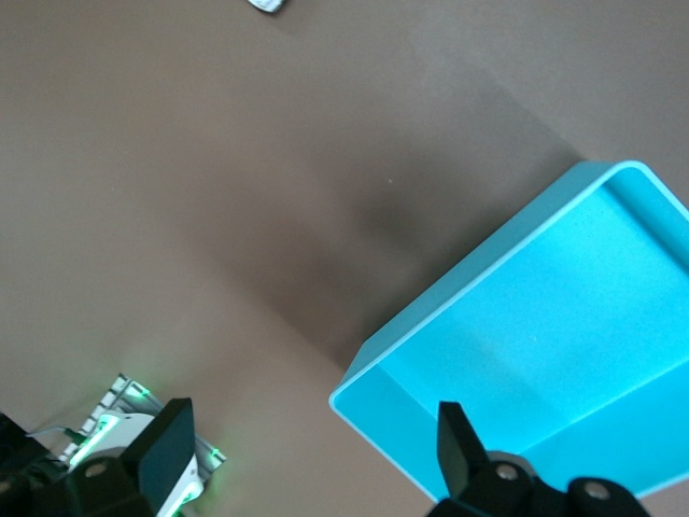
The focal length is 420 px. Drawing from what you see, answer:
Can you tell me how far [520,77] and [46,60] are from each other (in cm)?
49.6

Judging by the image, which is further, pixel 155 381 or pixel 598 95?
pixel 155 381

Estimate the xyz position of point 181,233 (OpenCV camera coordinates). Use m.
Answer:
(-0.196, -0.032, 0.491)

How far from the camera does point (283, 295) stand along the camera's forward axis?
1.598 feet

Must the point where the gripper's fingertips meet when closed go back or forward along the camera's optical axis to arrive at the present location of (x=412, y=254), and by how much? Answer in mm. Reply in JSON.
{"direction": "forward", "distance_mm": 269}

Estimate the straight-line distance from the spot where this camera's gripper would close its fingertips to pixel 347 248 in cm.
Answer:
29.3

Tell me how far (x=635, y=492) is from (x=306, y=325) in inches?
13.71

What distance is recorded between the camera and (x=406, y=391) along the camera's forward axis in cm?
48.7

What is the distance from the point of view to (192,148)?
0.451 m

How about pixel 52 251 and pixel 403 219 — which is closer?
pixel 403 219

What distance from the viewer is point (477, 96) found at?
368mm

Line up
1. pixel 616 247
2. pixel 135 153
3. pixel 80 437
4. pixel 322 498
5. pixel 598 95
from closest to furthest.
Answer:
pixel 598 95 → pixel 616 247 → pixel 135 153 → pixel 322 498 → pixel 80 437

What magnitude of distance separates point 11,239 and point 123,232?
0.186 metres

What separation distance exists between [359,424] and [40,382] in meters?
0.556

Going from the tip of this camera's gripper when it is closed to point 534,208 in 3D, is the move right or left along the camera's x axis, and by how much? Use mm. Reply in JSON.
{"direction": "right", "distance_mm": 172}

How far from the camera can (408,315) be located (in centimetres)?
41.0

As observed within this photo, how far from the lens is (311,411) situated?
0.538 meters

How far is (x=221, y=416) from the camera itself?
0.581 metres

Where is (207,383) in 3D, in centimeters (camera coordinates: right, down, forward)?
(-19.0, 16.9, 56.6)

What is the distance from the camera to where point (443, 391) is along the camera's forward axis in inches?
18.75

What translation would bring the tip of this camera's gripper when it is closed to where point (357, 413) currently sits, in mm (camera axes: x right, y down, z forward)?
(22, 91, 246)

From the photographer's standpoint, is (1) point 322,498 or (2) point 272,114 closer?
(2) point 272,114

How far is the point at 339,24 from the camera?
1.229ft

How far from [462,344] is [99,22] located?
1.673ft

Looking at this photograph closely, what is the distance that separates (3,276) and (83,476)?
0.644m

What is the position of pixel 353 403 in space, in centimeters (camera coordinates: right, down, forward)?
(0.7, 14.3, 41.5)

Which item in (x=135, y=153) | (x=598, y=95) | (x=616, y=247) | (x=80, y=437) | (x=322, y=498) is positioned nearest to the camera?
(x=598, y=95)
